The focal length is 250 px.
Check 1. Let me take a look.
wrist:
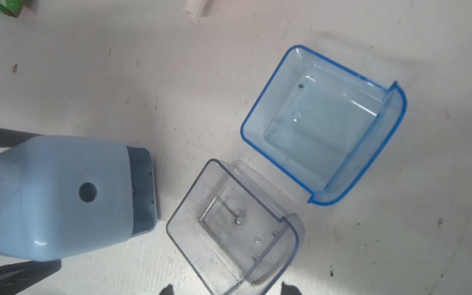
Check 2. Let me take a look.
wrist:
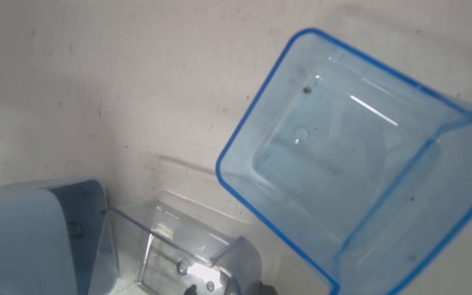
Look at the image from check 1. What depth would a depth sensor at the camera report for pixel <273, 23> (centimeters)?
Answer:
15.3 centimetres
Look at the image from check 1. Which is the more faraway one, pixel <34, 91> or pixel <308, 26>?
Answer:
pixel <34, 91>
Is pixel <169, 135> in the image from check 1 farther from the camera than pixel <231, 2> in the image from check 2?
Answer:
yes
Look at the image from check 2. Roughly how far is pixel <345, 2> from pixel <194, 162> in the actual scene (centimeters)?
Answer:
7.9 centimetres
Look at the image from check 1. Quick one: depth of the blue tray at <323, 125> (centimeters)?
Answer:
14.0 centimetres
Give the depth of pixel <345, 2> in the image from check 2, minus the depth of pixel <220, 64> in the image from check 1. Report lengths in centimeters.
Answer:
-6.8 centimetres
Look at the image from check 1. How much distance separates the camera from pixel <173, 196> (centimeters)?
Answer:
16.7 centimetres
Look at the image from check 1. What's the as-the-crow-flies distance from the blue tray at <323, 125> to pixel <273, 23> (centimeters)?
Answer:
6.4 centimetres
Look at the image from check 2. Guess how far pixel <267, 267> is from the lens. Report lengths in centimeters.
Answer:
10.3 centimetres
